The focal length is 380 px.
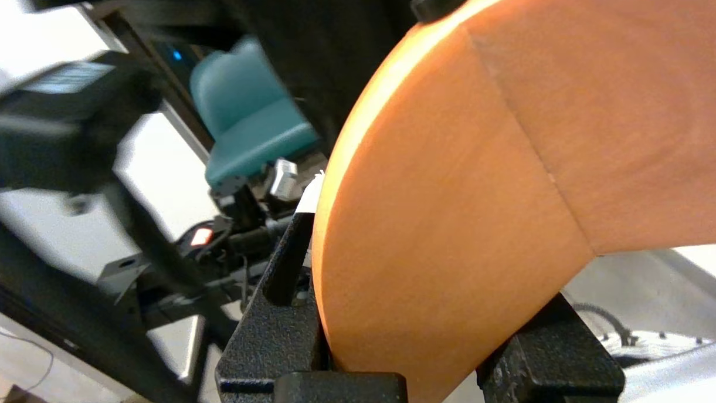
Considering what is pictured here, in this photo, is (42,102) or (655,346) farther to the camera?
(655,346)

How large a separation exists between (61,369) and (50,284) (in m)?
1.41

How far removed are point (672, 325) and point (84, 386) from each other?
1.71 meters

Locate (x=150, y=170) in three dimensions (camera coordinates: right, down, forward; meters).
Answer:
(-0.811, -0.118, 1.478)

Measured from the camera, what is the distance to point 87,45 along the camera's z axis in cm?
121.0

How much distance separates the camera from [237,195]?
508mm

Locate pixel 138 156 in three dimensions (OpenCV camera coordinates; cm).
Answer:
(-82.8, -16.7, 142.9)

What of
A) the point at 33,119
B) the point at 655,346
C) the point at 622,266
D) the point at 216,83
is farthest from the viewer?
the point at 216,83

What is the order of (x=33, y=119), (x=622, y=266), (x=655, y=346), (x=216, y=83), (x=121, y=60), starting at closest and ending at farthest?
(x=33, y=119)
(x=121, y=60)
(x=655, y=346)
(x=622, y=266)
(x=216, y=83)

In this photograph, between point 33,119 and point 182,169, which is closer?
point 33,119

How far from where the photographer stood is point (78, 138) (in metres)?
0.12

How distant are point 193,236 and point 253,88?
3.117 ft

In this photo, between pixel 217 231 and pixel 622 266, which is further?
pixel 622 266

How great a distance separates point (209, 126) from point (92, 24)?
1.516 feet

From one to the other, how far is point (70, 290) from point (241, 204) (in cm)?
36.0

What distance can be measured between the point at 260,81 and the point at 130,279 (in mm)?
988

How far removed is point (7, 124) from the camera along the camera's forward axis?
12.3 cm

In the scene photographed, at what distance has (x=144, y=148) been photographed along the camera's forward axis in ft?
4.68

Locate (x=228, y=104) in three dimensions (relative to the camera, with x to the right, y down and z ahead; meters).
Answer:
(-0.475, -0.357, 1.397)

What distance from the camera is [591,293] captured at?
0.97 metres

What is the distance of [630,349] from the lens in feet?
1.80

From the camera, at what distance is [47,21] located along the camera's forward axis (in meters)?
1.15

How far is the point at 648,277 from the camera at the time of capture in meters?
0.90
